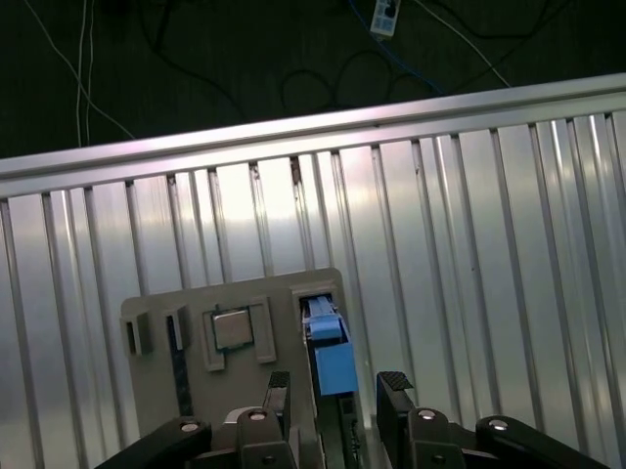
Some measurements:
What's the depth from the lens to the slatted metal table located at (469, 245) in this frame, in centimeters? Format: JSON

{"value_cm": 38.3}

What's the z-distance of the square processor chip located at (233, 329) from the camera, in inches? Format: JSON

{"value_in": 13.9}

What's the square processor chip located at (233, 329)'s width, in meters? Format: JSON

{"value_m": 0.032}

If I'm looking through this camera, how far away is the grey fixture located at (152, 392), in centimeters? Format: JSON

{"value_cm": 35.7}

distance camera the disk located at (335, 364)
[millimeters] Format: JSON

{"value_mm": 213}

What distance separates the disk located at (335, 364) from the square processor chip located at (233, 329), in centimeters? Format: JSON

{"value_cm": 16.4}

